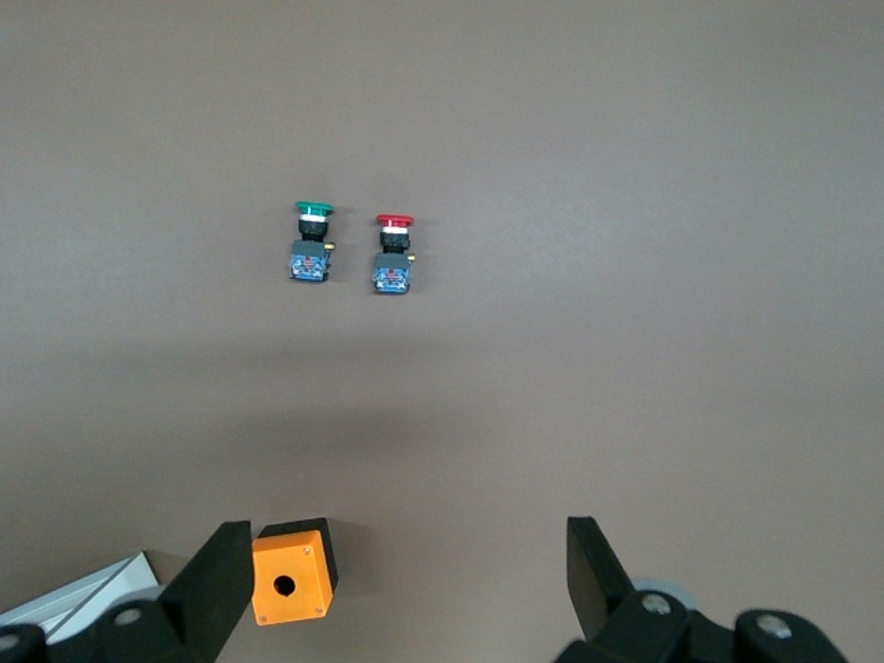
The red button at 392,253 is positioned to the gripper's left.
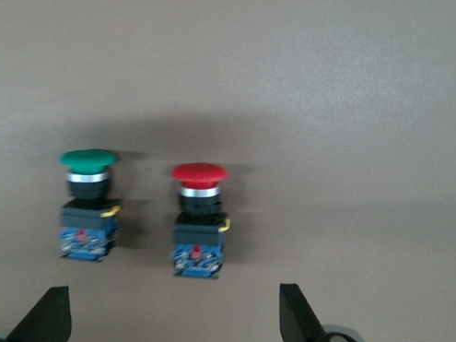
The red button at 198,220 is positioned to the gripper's right.
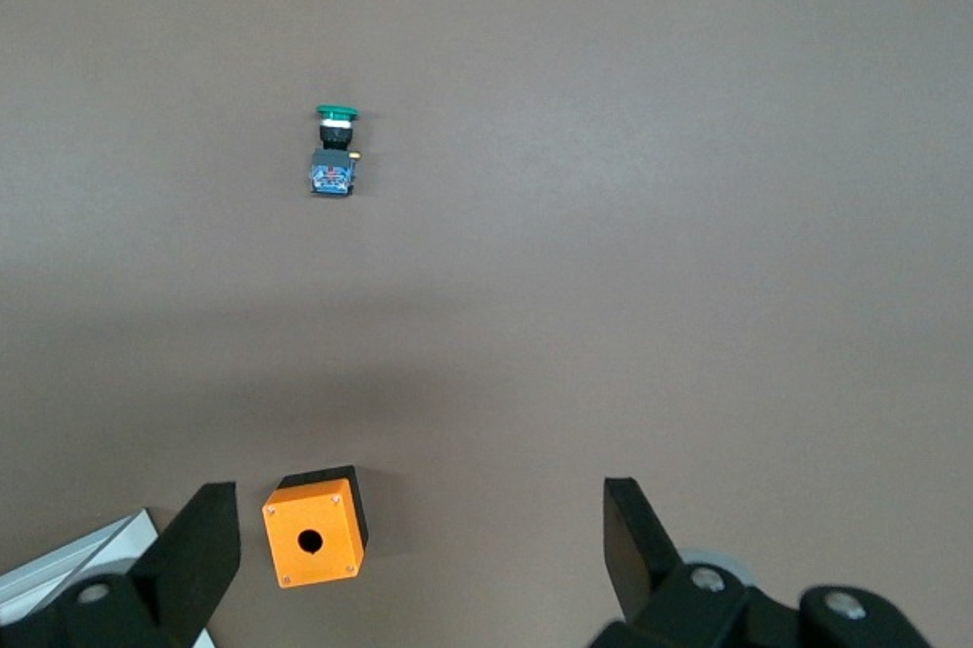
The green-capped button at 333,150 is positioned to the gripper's left.
